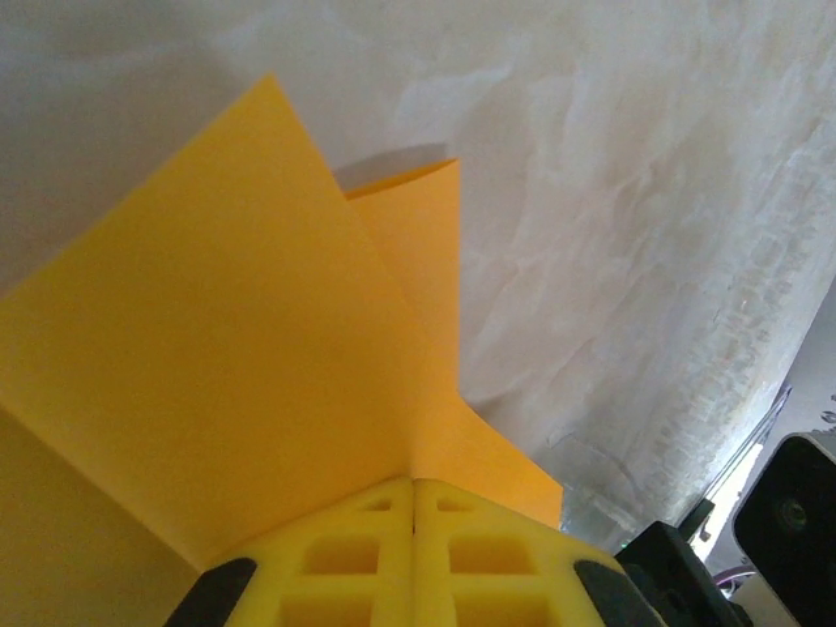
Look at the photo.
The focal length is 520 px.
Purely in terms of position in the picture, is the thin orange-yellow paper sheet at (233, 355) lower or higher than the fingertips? Higher.
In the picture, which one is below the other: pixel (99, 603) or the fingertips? Pixel (99, 603).
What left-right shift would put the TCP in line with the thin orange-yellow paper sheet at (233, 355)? 0.020 meters to the left.
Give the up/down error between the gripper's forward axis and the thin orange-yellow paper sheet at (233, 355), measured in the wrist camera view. 0.043 meters up.
